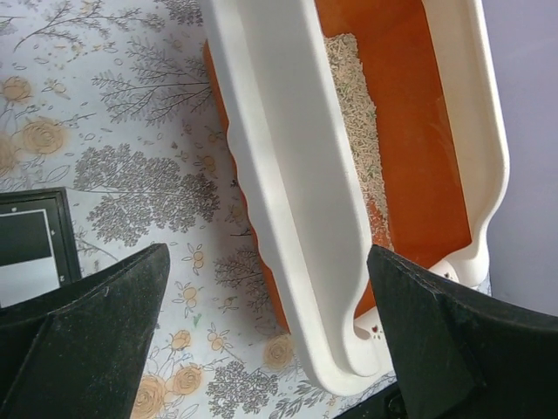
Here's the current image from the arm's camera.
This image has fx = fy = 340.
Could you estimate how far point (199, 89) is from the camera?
Maybe 34.4 centimetres.
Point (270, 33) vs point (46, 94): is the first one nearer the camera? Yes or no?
Yes.
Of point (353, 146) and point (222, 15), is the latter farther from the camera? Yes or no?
No.
